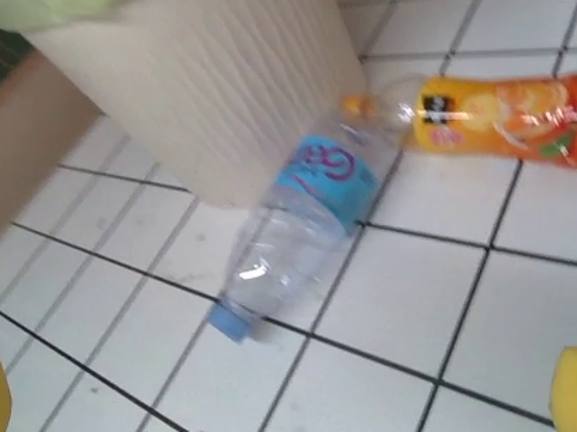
1. If the blue bottle at pixel (303, 214) tows the orange bottle at pixel (515, 117) behind it, which way is the pair heading in the image, left or right?
left
2. If something were placed exactly halfway between the blue bottle at pixel (303, 214) and the orange bottle at pixel (515, 117), would it appear to the left of the blue bottle at pixel (303, 214)?
no
